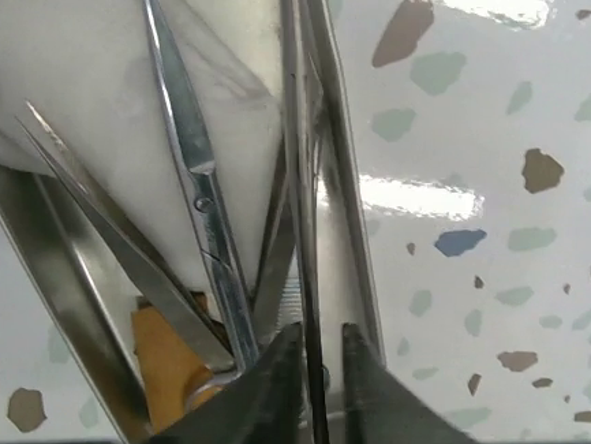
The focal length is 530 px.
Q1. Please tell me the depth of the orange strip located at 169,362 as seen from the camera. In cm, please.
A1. 18.8 cm

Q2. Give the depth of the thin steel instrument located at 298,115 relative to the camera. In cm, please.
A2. 15.9 cm

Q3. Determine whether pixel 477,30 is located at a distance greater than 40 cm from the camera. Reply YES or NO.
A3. NO

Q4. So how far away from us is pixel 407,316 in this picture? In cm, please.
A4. 20.3 cm

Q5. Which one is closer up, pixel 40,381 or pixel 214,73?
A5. pixel 214,73

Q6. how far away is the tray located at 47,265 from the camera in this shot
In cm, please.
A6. 16.5 cm

